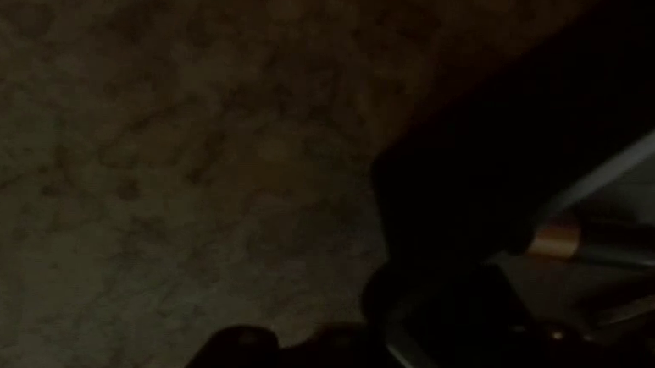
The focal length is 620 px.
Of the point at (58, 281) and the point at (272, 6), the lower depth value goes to the point at (272, 6).
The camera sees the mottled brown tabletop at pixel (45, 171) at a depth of 13.2 centimeters.
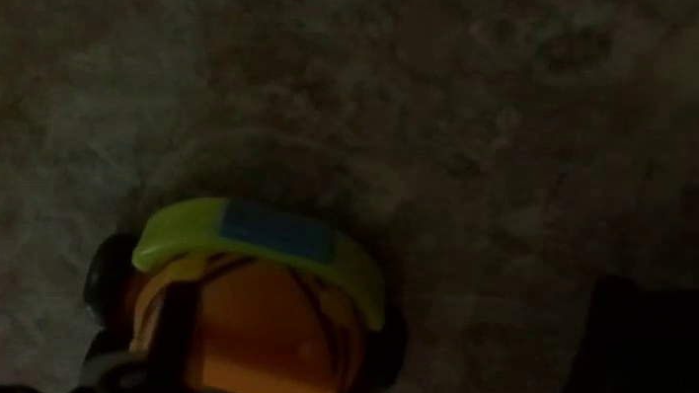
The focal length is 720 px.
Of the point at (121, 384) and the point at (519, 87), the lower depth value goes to the point at (121, 384).
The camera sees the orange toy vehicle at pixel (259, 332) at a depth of 17.7 centimeters.
